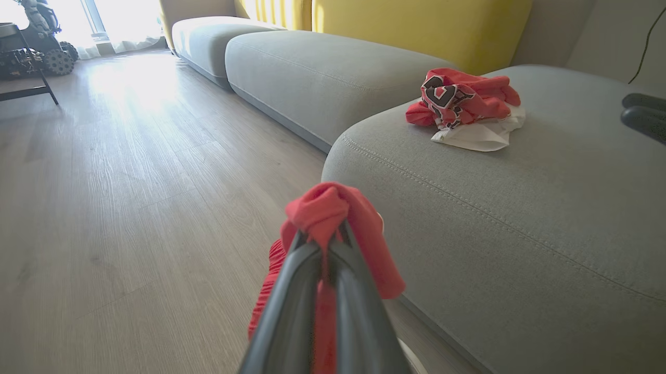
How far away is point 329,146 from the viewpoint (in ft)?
3.200

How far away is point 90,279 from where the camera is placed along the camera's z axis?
1.991ft

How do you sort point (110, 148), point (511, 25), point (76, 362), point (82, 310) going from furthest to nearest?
1. point (110, 148)
2. point (511, 25)
3. point (82, 310)
4. point (76, 362)

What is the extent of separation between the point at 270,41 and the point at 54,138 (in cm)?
117.0

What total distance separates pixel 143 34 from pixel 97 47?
0.501 meters

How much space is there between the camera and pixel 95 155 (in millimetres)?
1067

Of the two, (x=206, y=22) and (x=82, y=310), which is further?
(x=206, y=22)

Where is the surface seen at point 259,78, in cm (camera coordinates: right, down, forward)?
(-33.3, -48.1, 118.8)

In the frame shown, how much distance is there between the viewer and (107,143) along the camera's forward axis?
1148 mm

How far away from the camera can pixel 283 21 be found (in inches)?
73.40

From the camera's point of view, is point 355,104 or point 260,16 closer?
point 355,104

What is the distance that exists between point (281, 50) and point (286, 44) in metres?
0.065

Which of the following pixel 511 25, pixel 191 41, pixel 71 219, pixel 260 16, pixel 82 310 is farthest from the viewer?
pixel 260 16

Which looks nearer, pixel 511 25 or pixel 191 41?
pixel 511 25

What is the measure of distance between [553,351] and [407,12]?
50.05 inches

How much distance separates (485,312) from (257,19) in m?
2.536

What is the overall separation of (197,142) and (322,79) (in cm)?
67.8

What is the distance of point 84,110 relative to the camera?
1.473 metres

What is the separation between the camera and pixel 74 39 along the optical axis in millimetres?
2550

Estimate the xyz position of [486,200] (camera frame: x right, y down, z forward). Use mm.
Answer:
(214, 28, 344)

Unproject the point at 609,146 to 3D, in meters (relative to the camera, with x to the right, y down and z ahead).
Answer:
(0.478, -0.058, 0.409)

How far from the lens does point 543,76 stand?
79.6 centimetres

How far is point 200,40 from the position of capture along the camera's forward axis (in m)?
1.679
